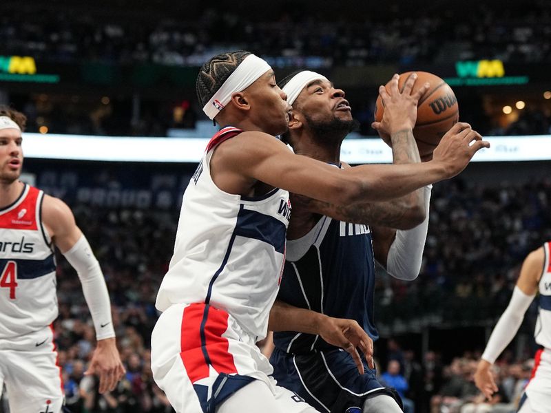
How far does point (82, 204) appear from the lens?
26.3 meters

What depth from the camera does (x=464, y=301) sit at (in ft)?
61.1

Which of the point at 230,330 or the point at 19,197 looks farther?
the point at 19,197

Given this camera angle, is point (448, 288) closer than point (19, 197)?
No

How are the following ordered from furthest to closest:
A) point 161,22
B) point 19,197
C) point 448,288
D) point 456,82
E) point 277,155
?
1. point 161,22
2. point 456,82
3. point 448,288
4. point 19,197
5. point 277,155

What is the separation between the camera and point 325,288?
386cm

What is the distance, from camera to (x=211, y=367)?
2.97 metres

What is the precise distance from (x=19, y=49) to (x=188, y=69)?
5.28m

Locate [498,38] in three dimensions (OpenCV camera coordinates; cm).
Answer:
(744, -559, 2639)

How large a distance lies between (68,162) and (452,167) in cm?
2509

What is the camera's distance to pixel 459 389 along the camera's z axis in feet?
41.4

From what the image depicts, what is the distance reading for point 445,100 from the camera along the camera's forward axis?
3674 millimetres

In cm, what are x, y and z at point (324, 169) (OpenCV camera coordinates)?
(18, -14, 299)

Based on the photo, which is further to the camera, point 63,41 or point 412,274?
point 63,41

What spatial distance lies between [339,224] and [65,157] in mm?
21749

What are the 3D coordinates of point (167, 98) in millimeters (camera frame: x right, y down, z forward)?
(-3932, -3957, 28906)

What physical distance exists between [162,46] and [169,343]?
24.3 metres

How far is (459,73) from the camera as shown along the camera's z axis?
24.6 meters

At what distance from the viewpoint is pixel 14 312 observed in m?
5.16

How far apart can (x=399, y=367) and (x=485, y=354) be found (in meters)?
8.88

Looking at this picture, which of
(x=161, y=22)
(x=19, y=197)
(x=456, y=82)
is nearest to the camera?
(x=19, y=197)

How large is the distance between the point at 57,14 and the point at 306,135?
25.8m

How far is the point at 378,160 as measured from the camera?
23734mm
